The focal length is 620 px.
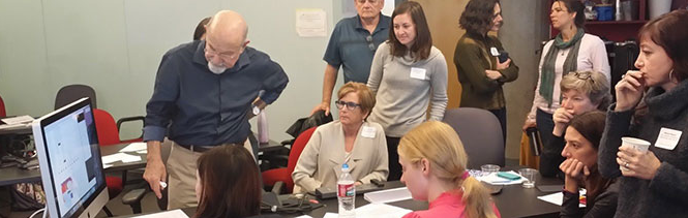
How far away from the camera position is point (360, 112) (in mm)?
3340

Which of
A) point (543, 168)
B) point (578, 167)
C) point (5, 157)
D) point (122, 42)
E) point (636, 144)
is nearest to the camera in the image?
point (636, 144)

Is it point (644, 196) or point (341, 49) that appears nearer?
point (644, 196)

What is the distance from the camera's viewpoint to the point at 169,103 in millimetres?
2835

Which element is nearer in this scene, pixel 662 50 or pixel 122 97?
pixel 662 50

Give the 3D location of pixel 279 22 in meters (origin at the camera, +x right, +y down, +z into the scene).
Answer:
(-0.60, -0.82, 5.82)

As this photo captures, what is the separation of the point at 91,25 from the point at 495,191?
4094 mm

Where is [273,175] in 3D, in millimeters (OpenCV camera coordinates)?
(-474, 446, 4177)

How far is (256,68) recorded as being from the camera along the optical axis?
10.0 feet

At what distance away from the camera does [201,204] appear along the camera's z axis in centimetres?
208

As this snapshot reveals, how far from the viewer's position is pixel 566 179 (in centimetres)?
252

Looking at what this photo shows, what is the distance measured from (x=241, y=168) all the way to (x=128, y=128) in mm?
3984

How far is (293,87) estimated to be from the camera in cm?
597

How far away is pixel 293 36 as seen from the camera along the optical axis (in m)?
5.88

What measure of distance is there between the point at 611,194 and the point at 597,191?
0.46 feet

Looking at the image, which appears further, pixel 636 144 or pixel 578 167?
pixel 578 167

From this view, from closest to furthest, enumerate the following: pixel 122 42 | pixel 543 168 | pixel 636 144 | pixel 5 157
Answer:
pixel 636 144
pixel 543 168
pixel 5 157
pixel 122 42

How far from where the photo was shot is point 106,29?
5470 mm

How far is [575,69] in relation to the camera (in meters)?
4.03

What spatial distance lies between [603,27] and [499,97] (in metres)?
2.16

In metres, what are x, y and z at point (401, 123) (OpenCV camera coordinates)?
(0.34, 0.09, 3.67)

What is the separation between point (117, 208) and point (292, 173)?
208cm

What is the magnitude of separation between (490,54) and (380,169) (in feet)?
5.15
